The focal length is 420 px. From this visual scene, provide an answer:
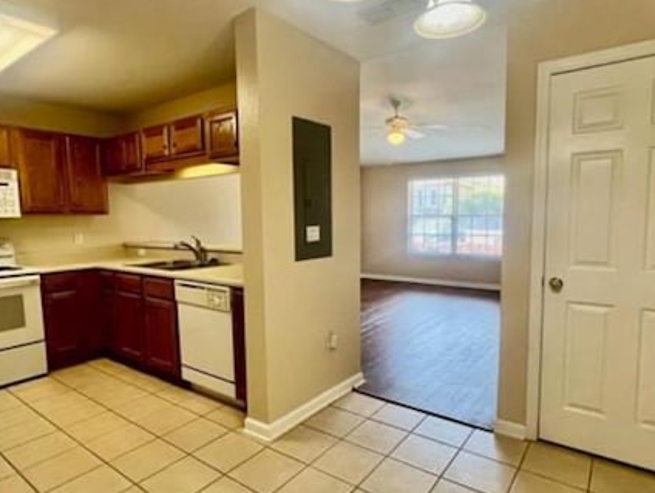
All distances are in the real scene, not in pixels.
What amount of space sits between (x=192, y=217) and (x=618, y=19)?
3376mm

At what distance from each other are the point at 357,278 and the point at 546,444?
159cm

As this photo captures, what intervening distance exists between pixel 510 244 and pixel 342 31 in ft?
5.40

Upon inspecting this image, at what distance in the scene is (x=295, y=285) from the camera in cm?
264

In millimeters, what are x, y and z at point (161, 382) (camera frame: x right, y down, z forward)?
(-1340, 1095, 3350)

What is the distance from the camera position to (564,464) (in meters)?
2.21

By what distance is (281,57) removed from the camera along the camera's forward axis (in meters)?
2.47

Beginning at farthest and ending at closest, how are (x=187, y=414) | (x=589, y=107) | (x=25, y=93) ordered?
(x=25, y=93) → (x=187, y=414) → (x=589, y=107)

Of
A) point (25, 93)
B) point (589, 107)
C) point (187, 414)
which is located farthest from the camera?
point (25, 93)

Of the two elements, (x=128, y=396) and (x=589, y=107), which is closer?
(x=589, y=107)

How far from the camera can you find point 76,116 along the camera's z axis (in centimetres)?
413

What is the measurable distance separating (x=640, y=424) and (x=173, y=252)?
12.7ft

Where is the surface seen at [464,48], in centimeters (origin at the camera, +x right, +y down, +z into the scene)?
(96, -140, 298)

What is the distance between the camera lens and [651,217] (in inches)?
80.4

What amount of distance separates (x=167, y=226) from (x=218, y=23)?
2.26 m

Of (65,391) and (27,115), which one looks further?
(27,115)

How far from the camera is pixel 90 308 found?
12.3ft

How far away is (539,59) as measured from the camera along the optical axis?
2.27 metres

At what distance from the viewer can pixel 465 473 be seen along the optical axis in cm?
214

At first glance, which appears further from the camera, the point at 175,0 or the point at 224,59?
the point at 224,59

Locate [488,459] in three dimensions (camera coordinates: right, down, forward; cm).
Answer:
(87, 115, 226)

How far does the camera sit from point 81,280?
3691mm

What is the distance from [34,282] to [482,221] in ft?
21.9
